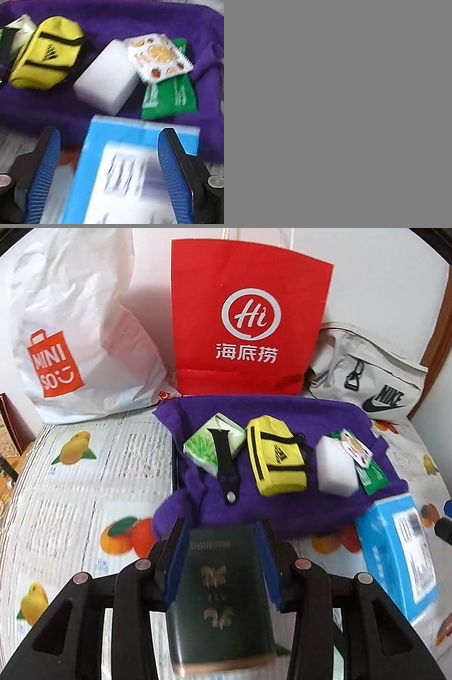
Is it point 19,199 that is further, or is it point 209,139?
point 209,139

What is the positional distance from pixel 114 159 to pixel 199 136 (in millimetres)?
80

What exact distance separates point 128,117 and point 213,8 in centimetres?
20.5

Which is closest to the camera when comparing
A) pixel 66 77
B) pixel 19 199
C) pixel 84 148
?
pixel 19 199

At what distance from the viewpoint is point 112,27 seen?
0.348 meters

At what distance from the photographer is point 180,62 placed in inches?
10.63

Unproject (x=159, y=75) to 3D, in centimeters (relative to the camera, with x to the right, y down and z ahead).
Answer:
(5.0, -3.8, 25.7)

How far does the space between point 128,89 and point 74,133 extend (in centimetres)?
7.1

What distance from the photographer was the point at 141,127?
19.5 centimetres

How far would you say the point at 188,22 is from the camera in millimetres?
314

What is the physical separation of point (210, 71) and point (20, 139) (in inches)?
8.69

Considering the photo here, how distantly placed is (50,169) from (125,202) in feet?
0.262

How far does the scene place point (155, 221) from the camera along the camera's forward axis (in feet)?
0.512

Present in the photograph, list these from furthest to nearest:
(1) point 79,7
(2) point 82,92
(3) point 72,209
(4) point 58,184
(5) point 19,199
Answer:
(1) point 79,7 → (2) point 82,92 → (4) point 58,184 → (3) point 72,209 → (5) point 19,199

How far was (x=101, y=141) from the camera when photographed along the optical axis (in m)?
0.192

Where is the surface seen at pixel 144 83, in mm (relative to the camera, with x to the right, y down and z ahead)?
(35, -31, 270)

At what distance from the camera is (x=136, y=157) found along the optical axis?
0.182 m

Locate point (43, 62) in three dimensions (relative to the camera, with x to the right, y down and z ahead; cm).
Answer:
(-8.4, -5.9, 29.3)

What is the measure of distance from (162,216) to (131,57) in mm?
172

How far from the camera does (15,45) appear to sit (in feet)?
1.052

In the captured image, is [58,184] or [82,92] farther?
[82,92]

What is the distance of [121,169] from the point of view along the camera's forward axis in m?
0.178
